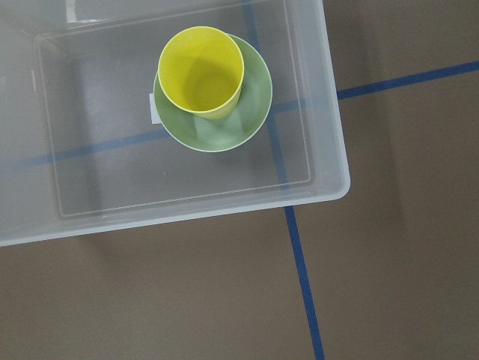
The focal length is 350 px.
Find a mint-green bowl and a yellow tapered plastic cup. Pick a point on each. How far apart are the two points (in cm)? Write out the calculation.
Mint-green bowl: at (200, 134), depth ≈ 39.3 cm
Yellow tapered plastic cup: at (200, 64), depth ≈ 36.6 cm
Gap in the image plane ≈ 7.0 cm
Depth gap = 39.3 - 36.6 = 2.7 cm
Distance = sqrt(gap in the image plane^2 + depth gap^2) = sqrt(7.0^2 + 2.7^2) = 7.5 cm
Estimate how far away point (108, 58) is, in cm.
40.1
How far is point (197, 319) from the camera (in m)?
0.394
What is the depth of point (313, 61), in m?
0.332
